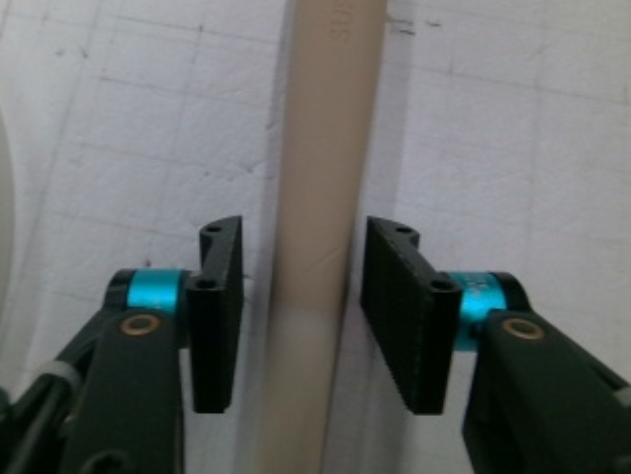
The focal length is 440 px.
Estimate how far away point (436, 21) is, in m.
0.124
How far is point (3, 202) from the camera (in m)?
0.111
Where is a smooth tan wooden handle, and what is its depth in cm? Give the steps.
Position in the image: (341, 15)
Edges: (276, 227), (348, 234)
Size in the image = √((348 - 276)² + (234 - 227)²) = 72 px
Actual size ≈ 1.5 cm
Depth = focal length · actual size / size in the image = 440 · 1.5 / 72 = 9.2 cm
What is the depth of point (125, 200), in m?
0.115
